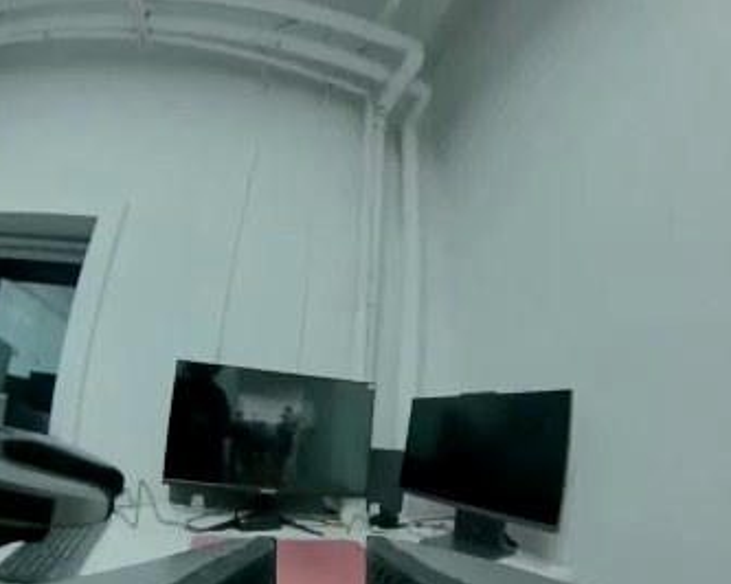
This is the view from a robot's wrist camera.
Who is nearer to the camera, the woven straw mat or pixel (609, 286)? No woven straw mat visible
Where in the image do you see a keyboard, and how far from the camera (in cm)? (45, 558), 29.8 cm
